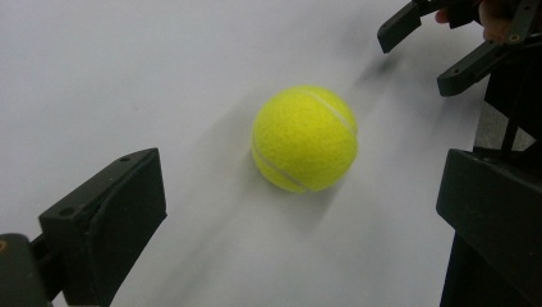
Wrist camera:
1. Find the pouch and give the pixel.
Not visible.
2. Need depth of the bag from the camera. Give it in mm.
Not in view.
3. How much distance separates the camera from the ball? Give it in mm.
146
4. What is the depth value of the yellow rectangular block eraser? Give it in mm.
Not in the image.
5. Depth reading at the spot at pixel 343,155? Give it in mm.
153
